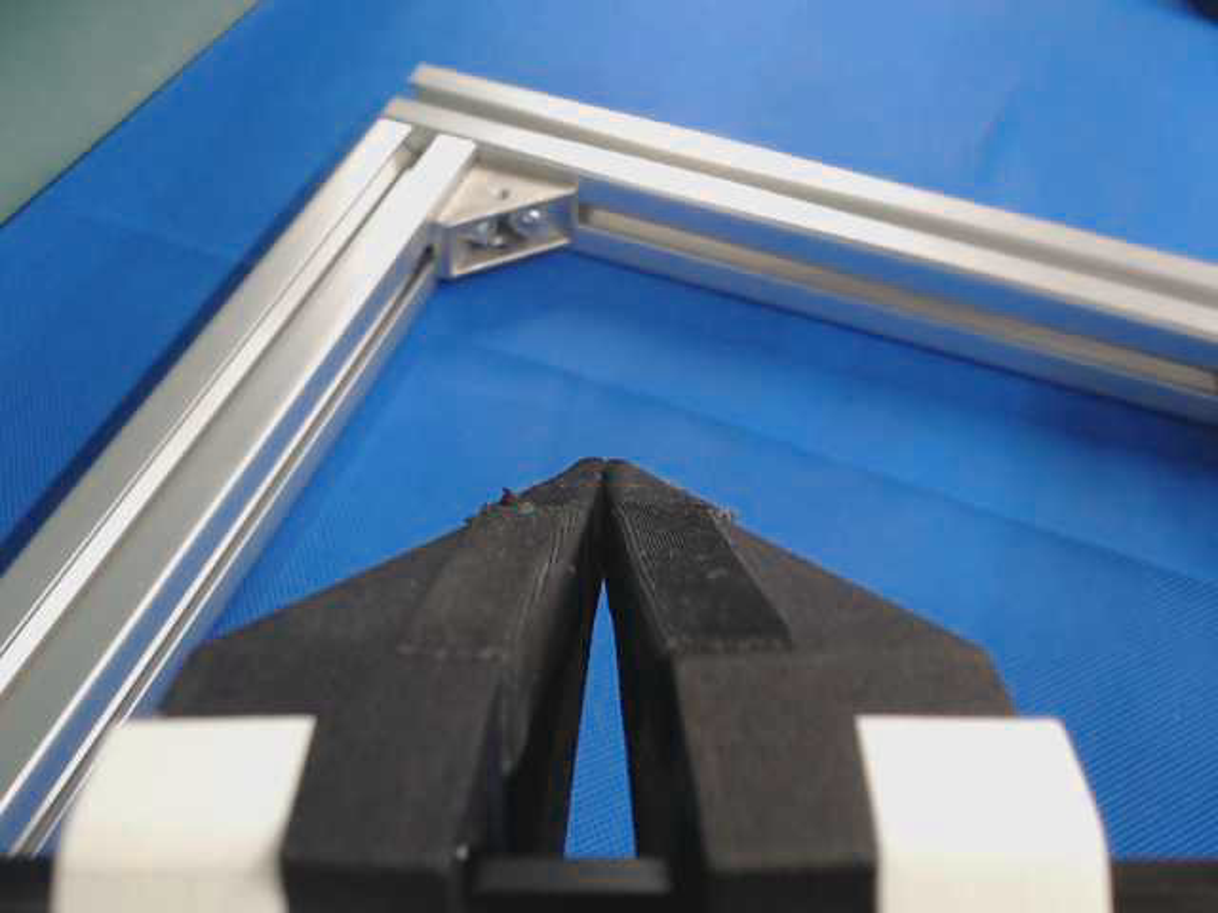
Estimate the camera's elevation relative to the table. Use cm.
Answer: 21.3 cm
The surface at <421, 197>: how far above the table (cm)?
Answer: 2.6 cm
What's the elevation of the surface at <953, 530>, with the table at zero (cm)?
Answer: 0.0 cm
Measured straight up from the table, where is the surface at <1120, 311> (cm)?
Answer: 2.7 cm
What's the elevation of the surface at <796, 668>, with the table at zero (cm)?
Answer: 15.9 cm
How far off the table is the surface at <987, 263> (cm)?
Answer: 2.8 cm
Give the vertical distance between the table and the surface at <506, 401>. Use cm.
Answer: 0.0 cm
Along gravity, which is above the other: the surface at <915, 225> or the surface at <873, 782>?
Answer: the surface at <873, 782>
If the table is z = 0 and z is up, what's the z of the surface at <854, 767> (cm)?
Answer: 16.2 cm
